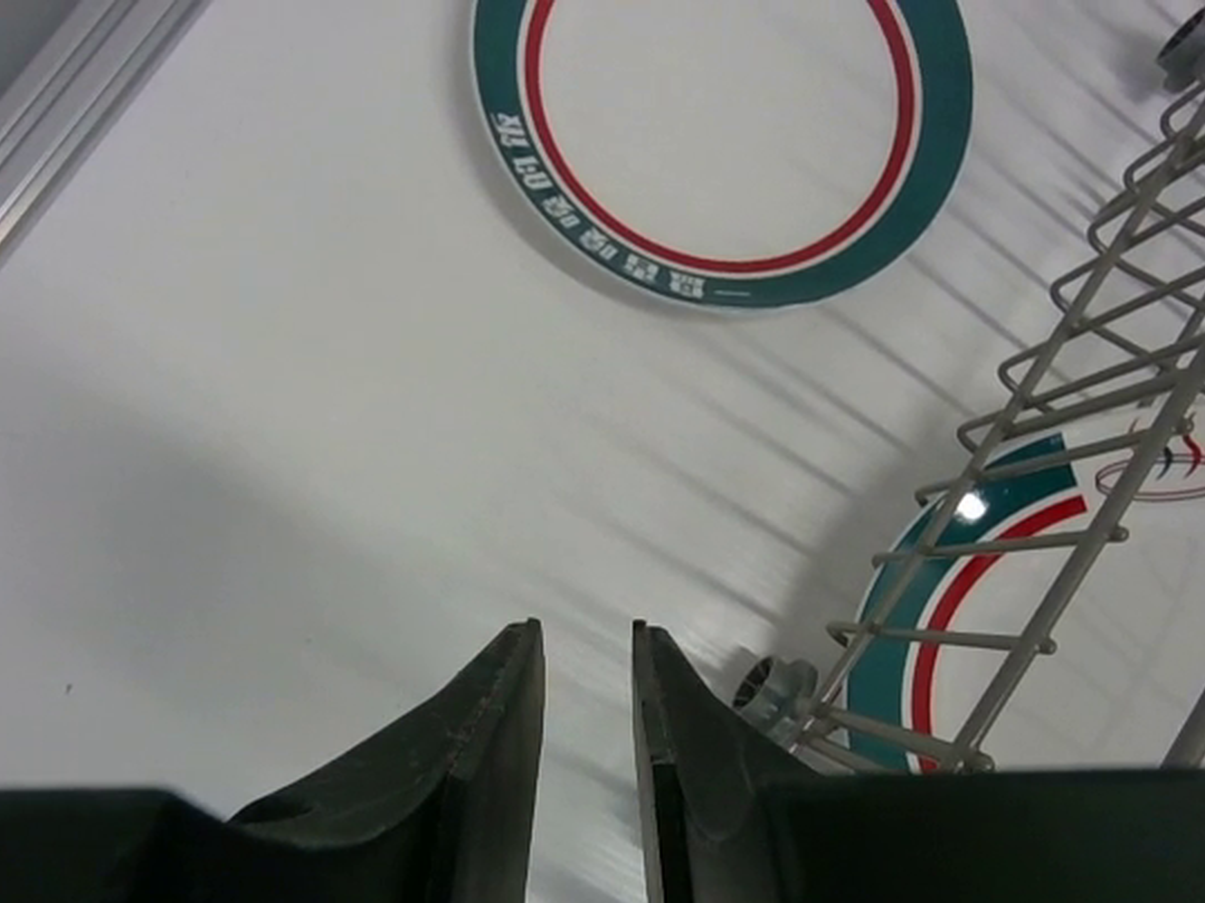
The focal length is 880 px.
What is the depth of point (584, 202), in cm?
33.4
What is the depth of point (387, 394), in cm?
32.1
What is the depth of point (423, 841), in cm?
7.3
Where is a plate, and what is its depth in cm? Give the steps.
Position in the image: (741, 155)
Edges: (499, 154), (964, 154)
Apparent size = 964 − 499 = 465 px
Actual size ≈ 18.7 cm
Depth = focal length × actual size ÷ apparent size = 880 × 18.7 ÷ 465 = 35.4 cm
